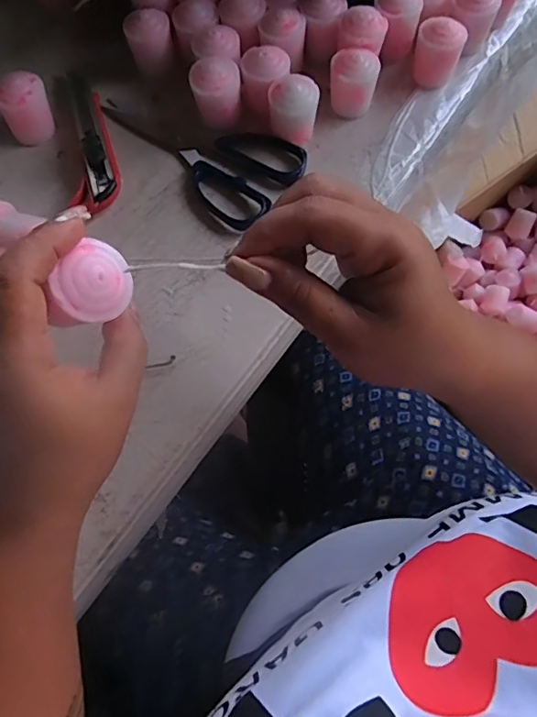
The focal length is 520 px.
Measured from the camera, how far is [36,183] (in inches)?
16.58

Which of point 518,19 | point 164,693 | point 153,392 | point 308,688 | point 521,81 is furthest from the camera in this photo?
point 521,81

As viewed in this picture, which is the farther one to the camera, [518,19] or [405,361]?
[518,19]

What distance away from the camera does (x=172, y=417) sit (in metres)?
0.345

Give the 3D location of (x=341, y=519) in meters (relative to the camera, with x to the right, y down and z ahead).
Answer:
(0.060, 0.133, 0.430)

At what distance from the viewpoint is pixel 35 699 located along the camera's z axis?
231 millimetres

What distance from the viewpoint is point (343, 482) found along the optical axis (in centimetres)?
46.1

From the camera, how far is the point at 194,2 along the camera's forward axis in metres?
0.431

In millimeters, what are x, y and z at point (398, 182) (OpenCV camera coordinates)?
(104, -140, 414)

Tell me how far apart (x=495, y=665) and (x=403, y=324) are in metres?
0.129

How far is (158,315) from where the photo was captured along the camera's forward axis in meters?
0.369

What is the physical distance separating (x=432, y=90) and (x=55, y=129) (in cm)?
31.9

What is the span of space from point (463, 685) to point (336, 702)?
0.150 feet

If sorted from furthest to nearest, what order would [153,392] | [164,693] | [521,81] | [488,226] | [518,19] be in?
[488,226] > [521,81] > [518,19] > [164,693] > [153,392]

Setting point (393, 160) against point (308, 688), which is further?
point (393, 160)

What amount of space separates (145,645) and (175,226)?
1.106 feet

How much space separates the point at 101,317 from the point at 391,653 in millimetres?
185

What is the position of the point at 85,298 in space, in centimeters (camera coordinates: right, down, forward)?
(-8.1, -2.6, 22.9)

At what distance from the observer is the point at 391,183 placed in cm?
41.3

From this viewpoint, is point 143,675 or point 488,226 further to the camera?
point 488,226

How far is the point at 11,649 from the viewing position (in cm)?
22.5

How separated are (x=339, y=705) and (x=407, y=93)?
0.439 metres

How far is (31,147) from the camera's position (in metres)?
0.432
